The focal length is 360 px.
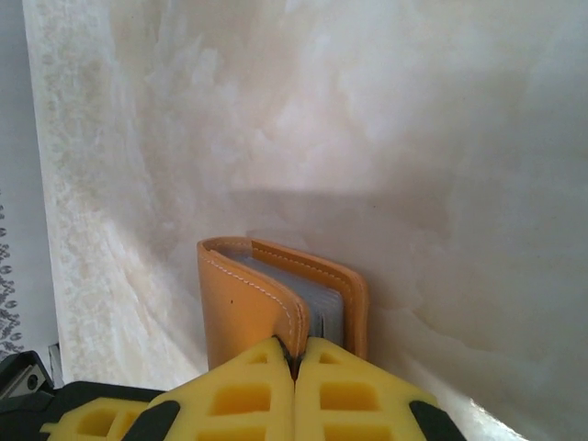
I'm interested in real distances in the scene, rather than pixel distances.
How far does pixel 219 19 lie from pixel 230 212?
0.242 ft

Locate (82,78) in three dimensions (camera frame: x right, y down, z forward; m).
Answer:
(-0.158, -0.109, 0.267)

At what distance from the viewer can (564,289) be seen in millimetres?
69

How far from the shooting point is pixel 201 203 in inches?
6.50

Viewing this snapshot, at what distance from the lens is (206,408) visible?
0.062m

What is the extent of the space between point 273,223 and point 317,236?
0.84 inches

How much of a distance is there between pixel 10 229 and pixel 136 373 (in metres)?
0.392

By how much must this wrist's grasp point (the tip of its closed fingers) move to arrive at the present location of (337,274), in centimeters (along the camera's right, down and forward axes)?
(1.2, -2.1, 1.0)

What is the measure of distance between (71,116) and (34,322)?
1.432 feet

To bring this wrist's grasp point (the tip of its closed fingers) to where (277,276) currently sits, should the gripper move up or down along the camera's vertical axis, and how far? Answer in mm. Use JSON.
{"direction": "up", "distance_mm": 19}

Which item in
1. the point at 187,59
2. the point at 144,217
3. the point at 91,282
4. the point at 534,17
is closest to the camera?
the point at 534,17

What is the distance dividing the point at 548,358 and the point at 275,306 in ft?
0.195

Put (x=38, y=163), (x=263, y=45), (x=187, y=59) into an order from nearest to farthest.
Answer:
(x=263, y=45) → (x=187, y=59) → (x=38, y=163)

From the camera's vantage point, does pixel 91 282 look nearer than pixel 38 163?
Yes

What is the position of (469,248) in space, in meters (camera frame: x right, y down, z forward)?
(0.039, 0.005, 0.081)

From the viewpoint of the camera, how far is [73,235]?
36.2 centimetres

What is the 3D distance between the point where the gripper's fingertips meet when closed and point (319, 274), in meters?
0.026

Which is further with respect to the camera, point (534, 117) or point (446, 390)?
point (446, 390)

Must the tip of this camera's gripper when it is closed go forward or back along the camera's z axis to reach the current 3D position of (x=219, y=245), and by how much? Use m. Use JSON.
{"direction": "forward", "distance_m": 0.043}

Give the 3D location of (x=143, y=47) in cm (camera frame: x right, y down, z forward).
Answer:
(-7.8, -9.2, 18.6)

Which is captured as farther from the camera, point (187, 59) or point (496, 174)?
point (187, 59)

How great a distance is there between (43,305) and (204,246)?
1.945 feet

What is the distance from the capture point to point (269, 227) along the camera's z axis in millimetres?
131

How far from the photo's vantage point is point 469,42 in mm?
75

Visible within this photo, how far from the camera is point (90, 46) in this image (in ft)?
0.804

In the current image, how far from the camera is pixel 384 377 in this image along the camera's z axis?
71 millimetres

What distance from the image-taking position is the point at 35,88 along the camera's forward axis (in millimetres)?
392
